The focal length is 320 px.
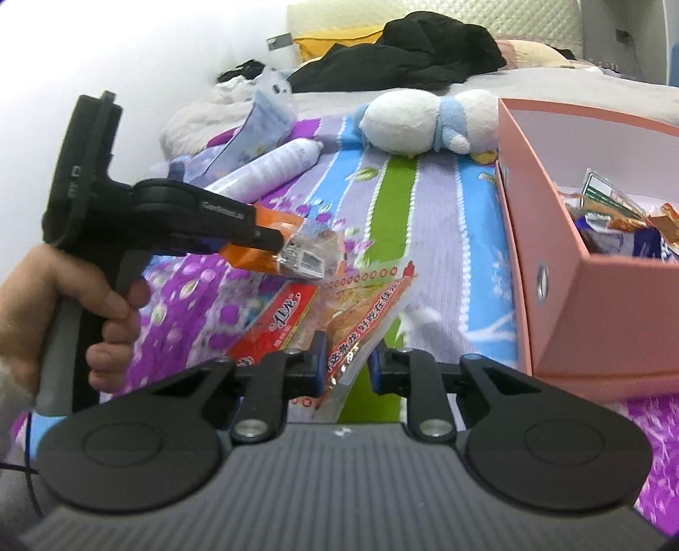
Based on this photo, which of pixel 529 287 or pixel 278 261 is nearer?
pixel 529 287

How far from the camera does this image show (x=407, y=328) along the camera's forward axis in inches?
9.07

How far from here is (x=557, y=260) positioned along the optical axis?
0.125 metres

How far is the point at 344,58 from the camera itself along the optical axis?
26.79 inches

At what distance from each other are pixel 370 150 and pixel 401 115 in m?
0.114

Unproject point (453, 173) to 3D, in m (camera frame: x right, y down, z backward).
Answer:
(0.150, -0.122, -0.406)

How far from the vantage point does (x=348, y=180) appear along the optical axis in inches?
17.33

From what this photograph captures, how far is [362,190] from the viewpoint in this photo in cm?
40.9

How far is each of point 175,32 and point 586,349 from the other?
1956mm

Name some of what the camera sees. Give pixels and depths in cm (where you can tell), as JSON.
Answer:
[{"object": "pink box", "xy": [594, 305], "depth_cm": 10.2}, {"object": "clear-edged snack bag", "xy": [365, 318]}]

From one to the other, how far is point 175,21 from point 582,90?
1843 millimetres

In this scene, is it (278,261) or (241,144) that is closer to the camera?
(278,261)

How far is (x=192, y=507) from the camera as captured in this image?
32 mm

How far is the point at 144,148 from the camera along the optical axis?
115.4cm

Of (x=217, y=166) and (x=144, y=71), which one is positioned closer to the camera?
(x=217, y=166)

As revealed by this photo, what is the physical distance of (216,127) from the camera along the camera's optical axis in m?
0.717

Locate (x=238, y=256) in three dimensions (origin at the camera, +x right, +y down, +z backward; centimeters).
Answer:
(-7.5, -0.4, -21.2)

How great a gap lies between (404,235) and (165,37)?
170.3 cm
